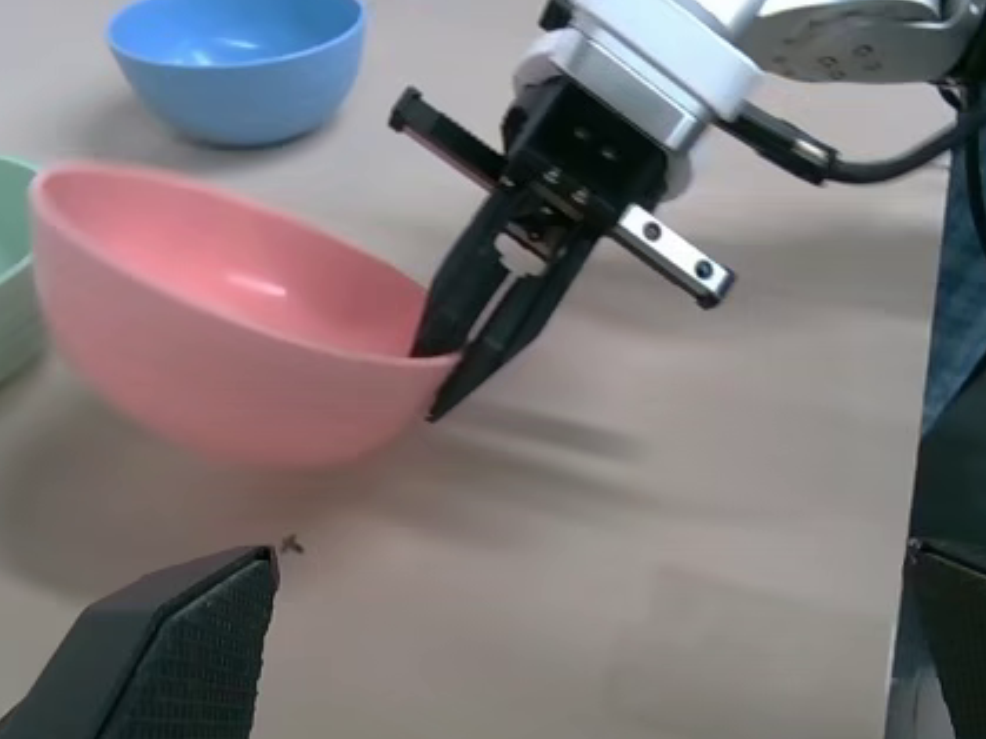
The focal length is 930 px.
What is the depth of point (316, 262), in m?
0.323
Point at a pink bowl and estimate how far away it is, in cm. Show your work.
Pixel: (229, 325)
Edges: (36, 251), (425, 407)
Span in the image = √((425 - 36)² + (407 - 251)²) = 419 px
Real span ≈ 10.9 cm
Distance = focal length × real span / span in the image = 930 × 10.9 / 419 = 24.2 cm
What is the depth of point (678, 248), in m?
0.271
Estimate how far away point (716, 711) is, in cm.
24.9
